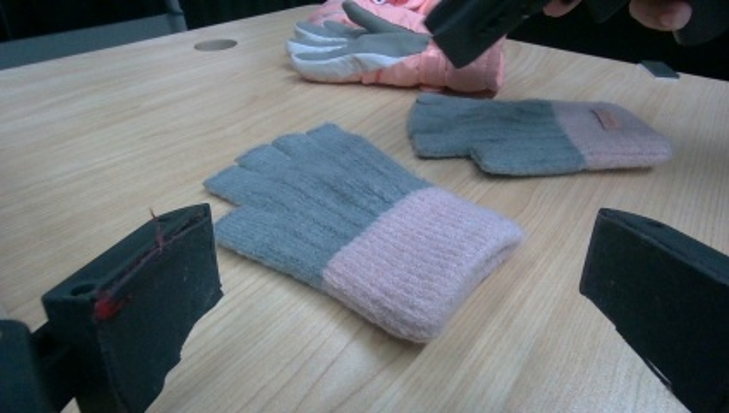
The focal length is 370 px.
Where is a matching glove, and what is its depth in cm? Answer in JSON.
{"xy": [532, 133], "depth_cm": 24.9}
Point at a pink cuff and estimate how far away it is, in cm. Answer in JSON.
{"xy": [422, 260], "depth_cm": 14.6}
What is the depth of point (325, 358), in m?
0.135
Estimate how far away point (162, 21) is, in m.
1.489
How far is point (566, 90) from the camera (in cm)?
33.4
